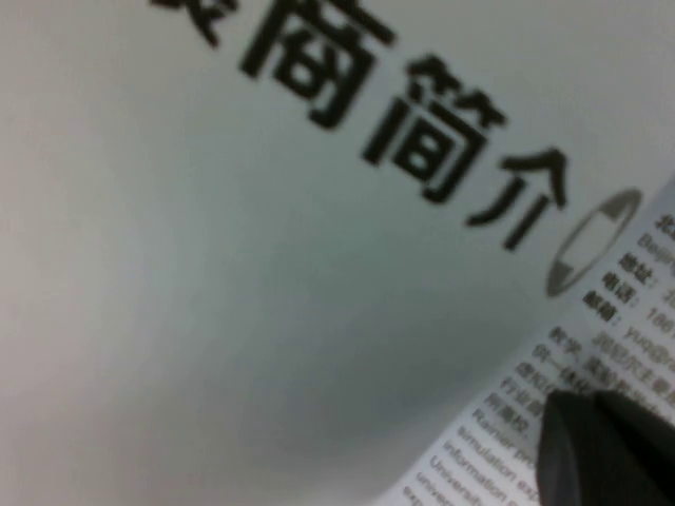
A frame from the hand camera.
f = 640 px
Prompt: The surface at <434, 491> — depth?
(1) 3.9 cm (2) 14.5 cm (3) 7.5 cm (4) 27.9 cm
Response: 2

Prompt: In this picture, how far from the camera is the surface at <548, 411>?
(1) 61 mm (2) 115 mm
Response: 2

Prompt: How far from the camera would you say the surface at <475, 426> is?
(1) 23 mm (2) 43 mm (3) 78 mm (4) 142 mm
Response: 4

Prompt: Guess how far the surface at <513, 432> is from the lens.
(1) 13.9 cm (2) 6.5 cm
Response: 1

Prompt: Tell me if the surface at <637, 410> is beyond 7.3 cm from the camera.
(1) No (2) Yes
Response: 2

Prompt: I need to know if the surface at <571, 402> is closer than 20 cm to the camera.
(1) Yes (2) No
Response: 1

